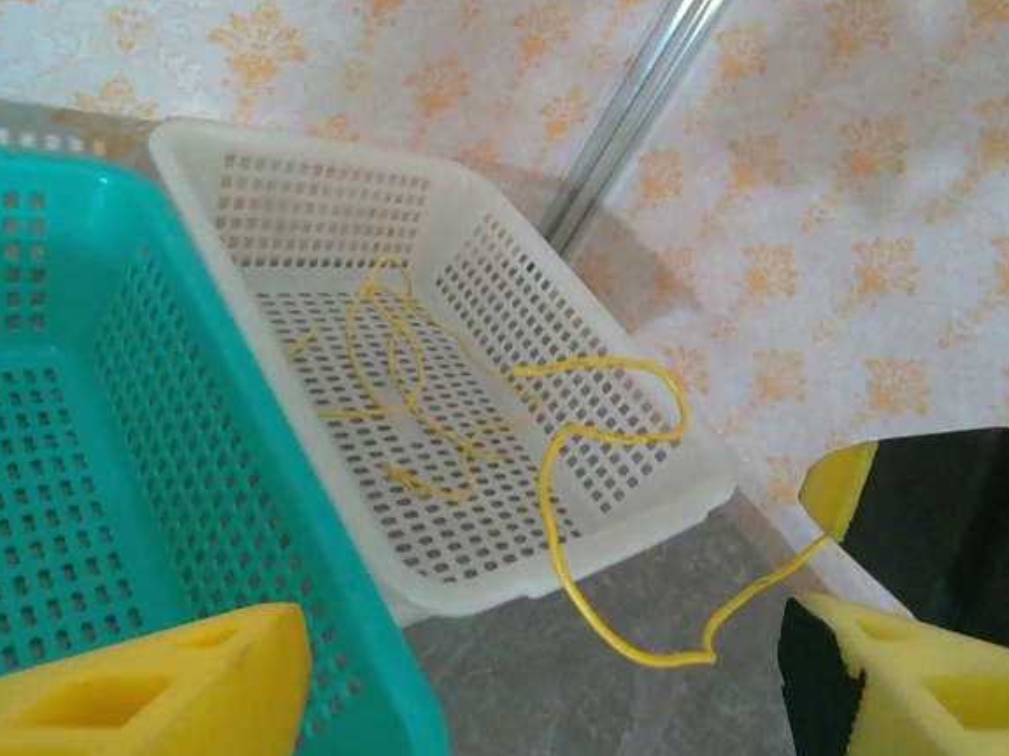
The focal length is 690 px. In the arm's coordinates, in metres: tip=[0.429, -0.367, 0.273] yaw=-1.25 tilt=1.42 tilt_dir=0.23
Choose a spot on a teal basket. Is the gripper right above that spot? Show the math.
Teal basket: pixel (153, 499)
Where the gripper would land: below the image
Error right in the image: about -0.088 m
Error up in the image: about 0.175 m
Image right, in the arm's axes = (cos(yaw), sin(yaw)) = (cos(-1.25), sin(-1.25)) = (0.315, -0.949)
Image up, in the arm's axes = (-sin(yaw), cos(yaw)) = (0.949, 0.315)
Move = error right * image right + error up * image up = -0.088 * (0.315, -0.949) + 0.175 * (0.949, 0.315) = (0.138, 0.139) m
Goal = tip + move = (0.429, -0.367) + (0.138, 0.139) = (0.567, -0.228) m
Distance to move = sqrt(0.138^2 + 0.139^2) = 0.196 m
Lined up (within 0.02 m)? 0.196 >= 0.02, so no
